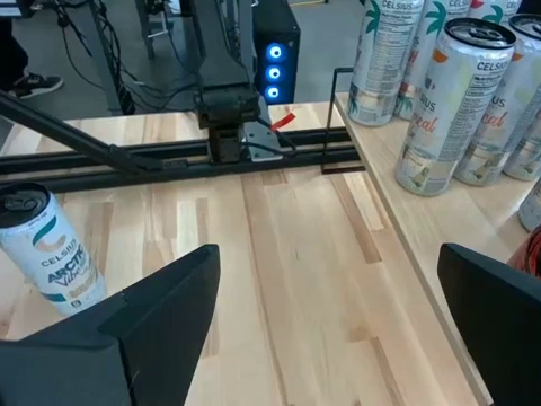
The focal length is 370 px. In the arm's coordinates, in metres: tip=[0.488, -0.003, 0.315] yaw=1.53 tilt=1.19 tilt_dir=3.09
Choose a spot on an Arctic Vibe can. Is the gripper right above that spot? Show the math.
Arctic Vibe can: pixel (475, 49)
Spot straight below the gripper: below the image
Error right in the image ≈ 0.114 m
Error up in the image ≈ 0.202 m
Image right, in the arm's axes = (cos(yaw), sin(yaw)) = (cos(1.53), sin(1.53)) = (0.041, 0.999)
Image up, in the arm's axes = (-sin(yaw), cos(yaw)) = (-0.999, 0.041)
Move = error right × image right + error up × image up = 0.114 × (0.041, 0.999) + 0.202 × (-0.999, 0.041) = (-0.197, 0.122) m
Target = tip + move = (0.488, -0.003) + (-0.197, 0.122) = (0.291, 0.119) m
Length of the move = √((-0.197)² + 0.122²) = 0.232 m
Lined up (within 0.02 m)? 0.232 ≥ 0.02, so no
